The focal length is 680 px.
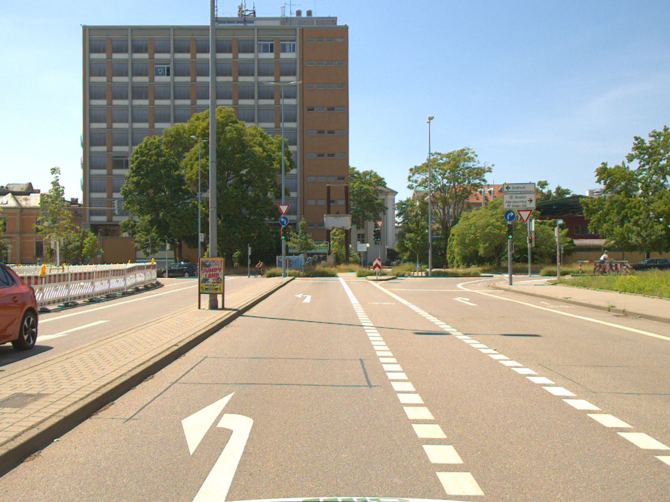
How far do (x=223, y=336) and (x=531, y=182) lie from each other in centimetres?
2710

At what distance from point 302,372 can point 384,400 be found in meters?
1.93

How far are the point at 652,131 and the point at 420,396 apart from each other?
80.9m

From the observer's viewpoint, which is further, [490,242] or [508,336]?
[490,242]

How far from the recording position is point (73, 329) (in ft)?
46.8

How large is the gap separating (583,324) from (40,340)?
12246mm

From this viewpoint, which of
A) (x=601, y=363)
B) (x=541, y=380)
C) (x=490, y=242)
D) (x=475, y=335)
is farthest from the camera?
(x=490, y=242)

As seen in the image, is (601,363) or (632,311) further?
(632,311)

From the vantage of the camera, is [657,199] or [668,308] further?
[657,199]

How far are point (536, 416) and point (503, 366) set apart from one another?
10.0 feet

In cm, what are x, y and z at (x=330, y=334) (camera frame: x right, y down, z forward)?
(-9, 159, 1358)

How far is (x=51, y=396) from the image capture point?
21.7 feet

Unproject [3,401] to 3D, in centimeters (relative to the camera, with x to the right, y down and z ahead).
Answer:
(-313, 136, 634)

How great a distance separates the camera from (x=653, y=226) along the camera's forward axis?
2815 inches

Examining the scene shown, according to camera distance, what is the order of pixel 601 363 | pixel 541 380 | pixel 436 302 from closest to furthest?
1. pixel 541 380
2. pixel 601 363
3. pixel 436 302

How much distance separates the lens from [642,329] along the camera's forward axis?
15.7 meters

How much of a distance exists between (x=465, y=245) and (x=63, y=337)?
66.1 meters

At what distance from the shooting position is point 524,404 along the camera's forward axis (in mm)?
7223

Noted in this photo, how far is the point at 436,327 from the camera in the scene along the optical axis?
15.4 meters

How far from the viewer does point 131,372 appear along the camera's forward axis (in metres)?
8.06

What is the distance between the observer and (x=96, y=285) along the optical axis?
24.3 metres

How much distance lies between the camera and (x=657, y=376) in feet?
30.1

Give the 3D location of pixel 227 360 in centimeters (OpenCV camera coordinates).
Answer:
(-158, 152, 987)
